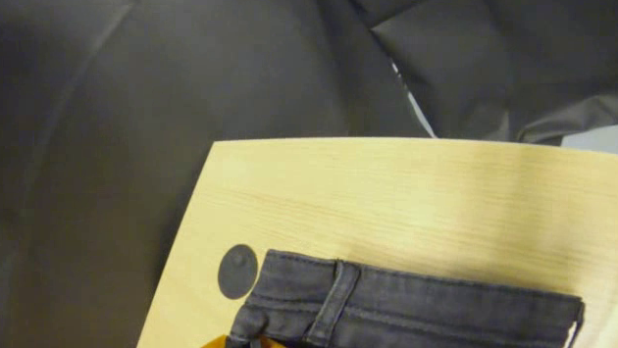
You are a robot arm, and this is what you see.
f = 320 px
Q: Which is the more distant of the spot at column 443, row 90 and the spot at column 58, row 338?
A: the spot at column 443, row 90
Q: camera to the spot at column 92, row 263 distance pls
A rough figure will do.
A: 33 centimetres
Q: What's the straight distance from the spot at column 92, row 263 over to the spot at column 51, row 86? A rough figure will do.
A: 27 centimetres
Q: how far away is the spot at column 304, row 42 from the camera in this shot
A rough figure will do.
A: 45 centimetres
